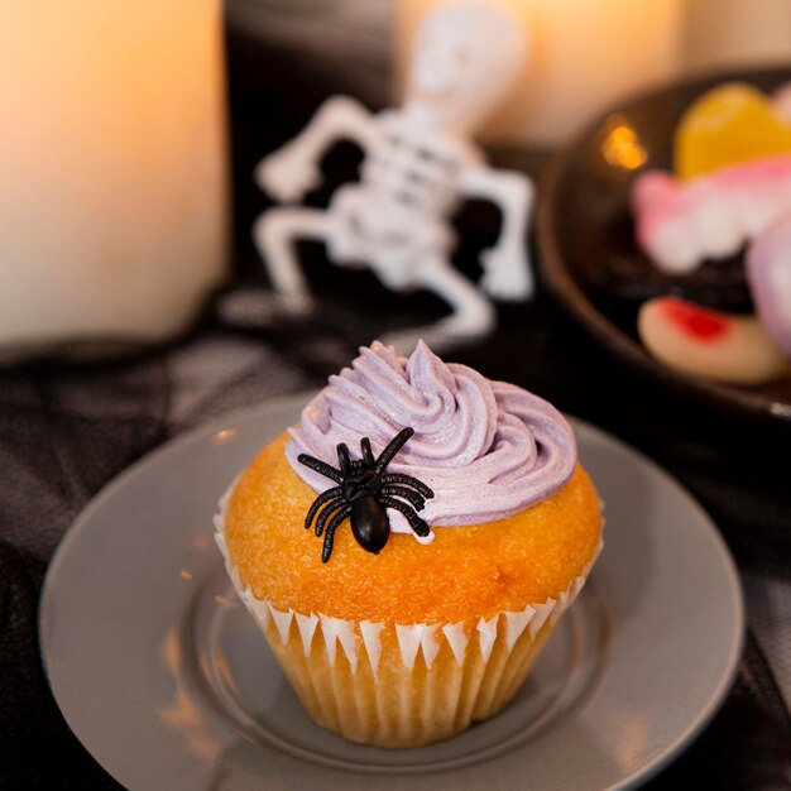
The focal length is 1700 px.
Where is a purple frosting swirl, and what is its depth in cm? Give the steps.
Location: (447, 437)
Edges: (308, 404), (574, 465)
Span in pixels = √((574 - 308)² + (465 - 404)²) = 273 px
True span ≈ 5.0 cm
Depth = focal length × true span / span in pixels = 1700 × 5.0 / 273 = 31.1 cm
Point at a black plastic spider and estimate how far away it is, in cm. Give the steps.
Location: (365, 495)
Edges: (305, 518), (416, 478)
Span in pixels = √((416 - 305)² + (518 - 478)²) = 118 px
True span ≈ 2.1 cm
Depth = focal length × true span / span in pixels = 1700 × 2.1 / 118 = 30.3 cm
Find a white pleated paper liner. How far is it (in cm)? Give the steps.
Location: (408, 634)
Edges: (241, 600), (552, 623)
Span in pixels = √((552 - 241)² + (623 - 600)²) = 312 px
True span ≈ 5.7 cm
Depth = focal length × true span / span in pixels = 1700 × 5.7 / 312 = 31.1 cm
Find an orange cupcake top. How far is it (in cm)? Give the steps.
Location: (404, 561)
Edges: (228, 546), (589, 561)
Span in pixels = √((589 - 228)² + (561 - 546)²) = 361 px
True span ≈ 6.6 cm
Depth = focal length × true span / span in pixels = 1700 × 6.6 / 361 = 31.1 cm
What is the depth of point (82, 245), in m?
0.417
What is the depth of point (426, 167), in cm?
44.7
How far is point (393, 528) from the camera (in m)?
0.303
